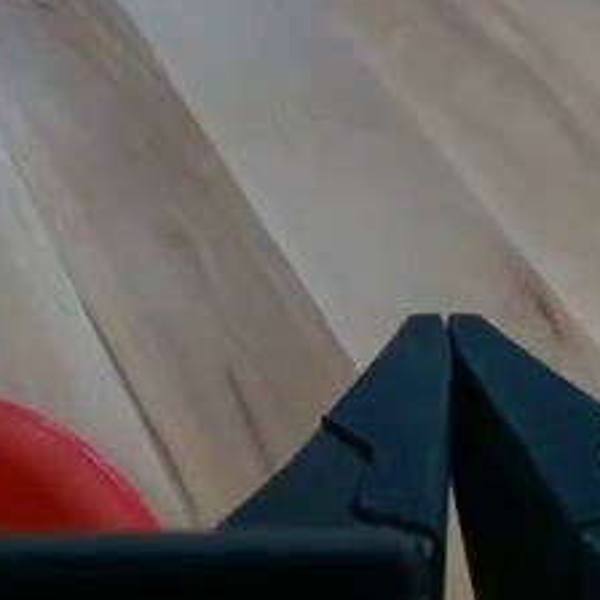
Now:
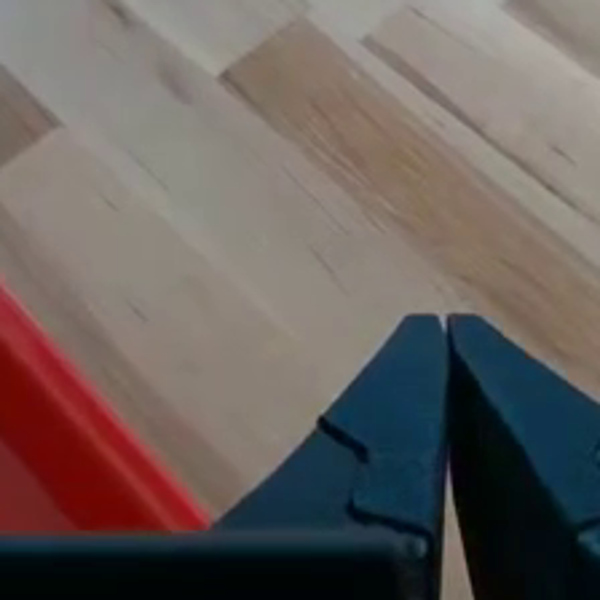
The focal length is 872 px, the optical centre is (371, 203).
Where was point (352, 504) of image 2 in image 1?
on the gripper
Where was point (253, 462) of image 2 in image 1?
out of view
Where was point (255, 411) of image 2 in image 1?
out of view
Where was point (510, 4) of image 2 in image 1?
out of view
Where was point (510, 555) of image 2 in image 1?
on the gripper
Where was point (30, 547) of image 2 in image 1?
on the gripper
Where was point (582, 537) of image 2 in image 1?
on the gripper
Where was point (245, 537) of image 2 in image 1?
on the gripper
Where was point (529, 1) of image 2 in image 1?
out of view
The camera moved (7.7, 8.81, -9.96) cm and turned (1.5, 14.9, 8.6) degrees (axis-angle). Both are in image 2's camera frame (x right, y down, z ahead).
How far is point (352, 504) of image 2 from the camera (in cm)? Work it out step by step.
Same point in image 1: it moves with the camera, so can't triangulate
Depth by eye ~ 6.1 cm
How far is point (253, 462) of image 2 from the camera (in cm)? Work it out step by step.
Same point in image 1: out of view, so can't triangulate
Depth by eye ~ 21.6 cm
